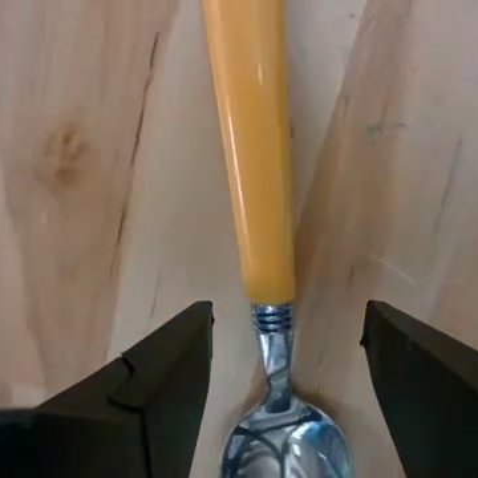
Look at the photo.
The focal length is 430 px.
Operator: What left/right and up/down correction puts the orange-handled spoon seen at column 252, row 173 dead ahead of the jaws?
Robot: Left by 0.010 m, up by 0.036 m
